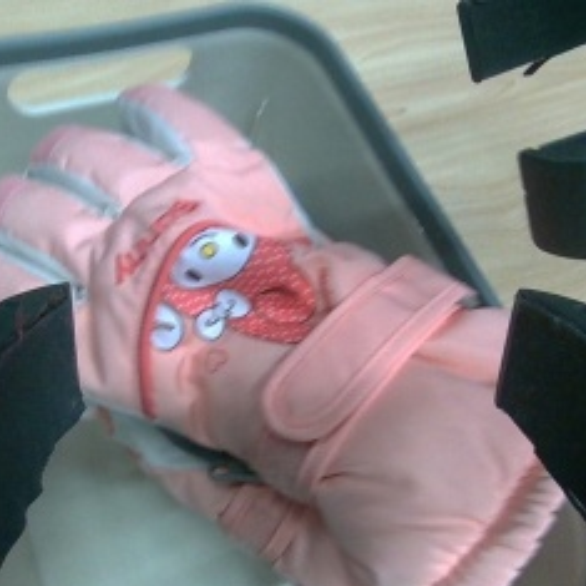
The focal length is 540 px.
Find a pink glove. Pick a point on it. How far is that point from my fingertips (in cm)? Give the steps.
Where the fingertips would meet: pixel (285, 335), depth: about 11.4 cm
Pink glove: pixel (307, 355), depth: about 14.0 cm
Ahead = object depth - fingertip depth = 14.0 - 11.4 = 2.6 cm
Right of the fingertips: about 0.8 cm
Down from the fingertips: about 0.7 cm
Distance = sqrt(ahead^2 + right^2 + down^2) = sqrt(2.6^2 + 0.8^2 + 0.7^2) = 2.8 cm
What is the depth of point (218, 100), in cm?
28.0
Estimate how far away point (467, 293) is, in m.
0.144
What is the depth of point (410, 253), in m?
0.226
